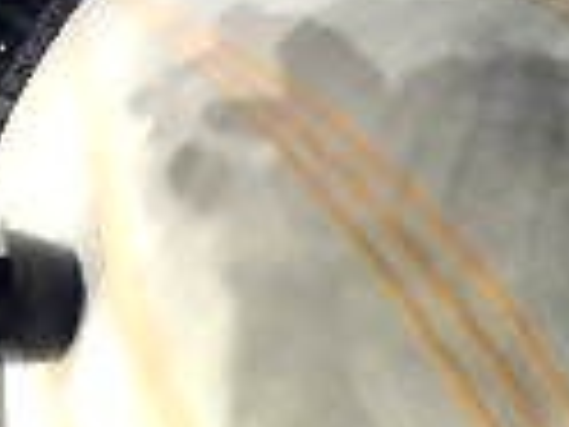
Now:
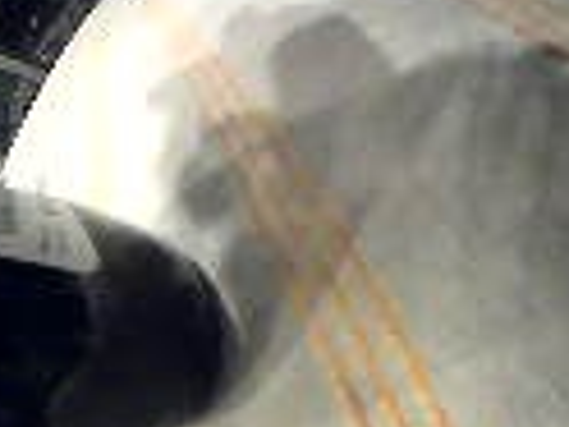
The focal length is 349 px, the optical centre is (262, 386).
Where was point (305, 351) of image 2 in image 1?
[110, 284]
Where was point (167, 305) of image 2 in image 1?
[45, 270]
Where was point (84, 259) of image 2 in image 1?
[2, 249]
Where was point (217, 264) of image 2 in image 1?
[83, 249]
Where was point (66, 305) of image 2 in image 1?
out of view
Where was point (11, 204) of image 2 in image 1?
out of view
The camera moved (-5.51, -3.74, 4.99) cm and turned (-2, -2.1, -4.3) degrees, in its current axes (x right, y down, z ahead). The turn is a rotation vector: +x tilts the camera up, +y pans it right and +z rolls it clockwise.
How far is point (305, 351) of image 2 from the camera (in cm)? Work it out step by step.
Match in image 1: (110, 284)
Lens distortion: too large to triangulate
Depth by eye ≈ 6.7 cm
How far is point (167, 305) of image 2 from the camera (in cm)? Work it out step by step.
Match in image 1: (45, 270)
Lens distortion: too large to triangulate
Depth by eye ≈ 6.6 cm
